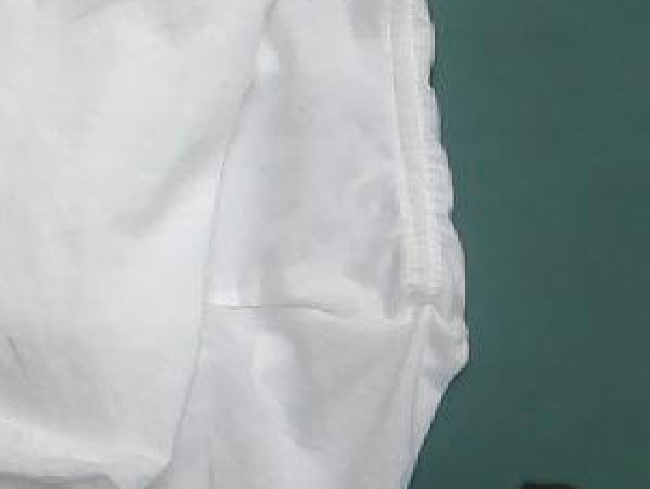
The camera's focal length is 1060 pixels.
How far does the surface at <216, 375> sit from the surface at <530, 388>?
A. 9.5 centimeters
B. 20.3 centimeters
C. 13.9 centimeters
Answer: A
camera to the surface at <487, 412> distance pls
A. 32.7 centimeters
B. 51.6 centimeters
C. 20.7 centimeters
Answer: A
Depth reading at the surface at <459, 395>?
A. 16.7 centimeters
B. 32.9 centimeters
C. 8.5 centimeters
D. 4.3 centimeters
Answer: B
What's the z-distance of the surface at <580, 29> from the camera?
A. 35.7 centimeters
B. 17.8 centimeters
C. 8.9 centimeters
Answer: A
